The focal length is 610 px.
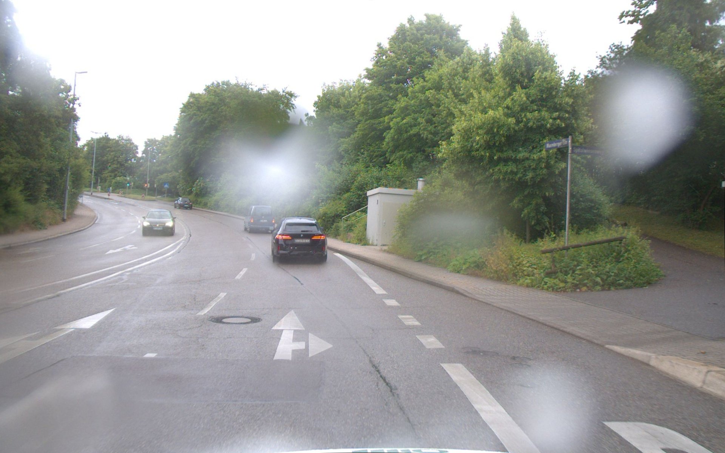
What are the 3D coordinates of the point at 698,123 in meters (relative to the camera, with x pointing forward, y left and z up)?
(21.44, -11.62, 3.33)

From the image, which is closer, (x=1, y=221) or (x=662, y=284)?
(x=662, y=284)

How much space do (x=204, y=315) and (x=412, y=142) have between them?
3097 cm

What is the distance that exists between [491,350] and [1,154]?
2785 cm

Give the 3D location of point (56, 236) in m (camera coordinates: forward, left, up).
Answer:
(32.53, 16.65, -0.69)

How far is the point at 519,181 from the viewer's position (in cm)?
1869

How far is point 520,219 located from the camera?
68.7ft

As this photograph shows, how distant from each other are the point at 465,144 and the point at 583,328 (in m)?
10.8

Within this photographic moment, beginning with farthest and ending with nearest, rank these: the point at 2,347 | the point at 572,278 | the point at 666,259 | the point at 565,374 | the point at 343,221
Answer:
1. the point at 343,221
2. the point at 666,259
3. the point at 572,278
4. the point at 2,347
5. the point at 565,374

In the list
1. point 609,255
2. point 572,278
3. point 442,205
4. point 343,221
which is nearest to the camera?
point 572,278

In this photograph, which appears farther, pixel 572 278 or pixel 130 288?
pixel 572 278

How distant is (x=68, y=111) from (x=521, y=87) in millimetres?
23439

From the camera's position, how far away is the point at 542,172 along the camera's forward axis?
17564 millimetres

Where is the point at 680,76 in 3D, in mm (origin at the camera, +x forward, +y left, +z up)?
(20821, -10653, 4777)

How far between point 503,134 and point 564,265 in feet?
15.7

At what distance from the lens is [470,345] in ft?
26.0

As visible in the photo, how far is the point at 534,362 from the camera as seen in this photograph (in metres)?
7.08

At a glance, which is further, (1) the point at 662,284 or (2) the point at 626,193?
(2) the point at 626,193

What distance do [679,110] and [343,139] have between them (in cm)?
3082

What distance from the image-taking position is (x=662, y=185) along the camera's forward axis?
2602 cm

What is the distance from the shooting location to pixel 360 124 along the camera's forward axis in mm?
51814

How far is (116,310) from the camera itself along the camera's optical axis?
10162 mm

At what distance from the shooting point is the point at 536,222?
18933 millimetres
